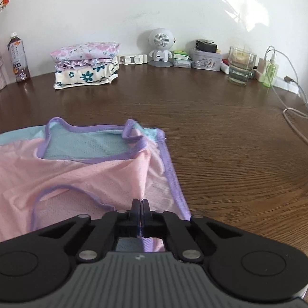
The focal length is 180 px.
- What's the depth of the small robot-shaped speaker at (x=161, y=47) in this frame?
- 19.6 inches
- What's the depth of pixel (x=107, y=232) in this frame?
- 2.8 inches
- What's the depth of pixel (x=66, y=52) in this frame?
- 13.8 inches
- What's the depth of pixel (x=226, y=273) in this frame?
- 1.7 inches
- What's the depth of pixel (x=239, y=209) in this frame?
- 6.9 inches
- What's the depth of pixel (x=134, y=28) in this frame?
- 19.5 inches
